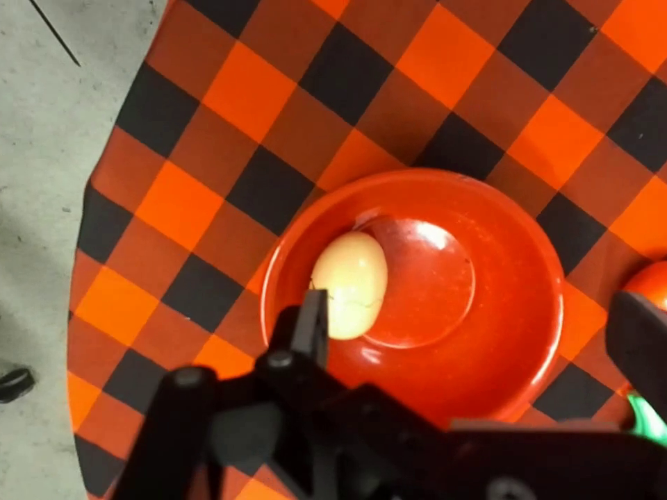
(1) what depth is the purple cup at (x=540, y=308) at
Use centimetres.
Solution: can't see any purple cup
(2) Where in the image do you see an egg, and how far from the camera (in centimetres)?
Solution: (x=353, y=278), 28.6 cm
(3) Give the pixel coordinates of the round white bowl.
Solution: not in this picture
(4) At what distance from the camera does the orange bowl at (x=507, y=278) appear (centimetres)?
Solution: 29.8
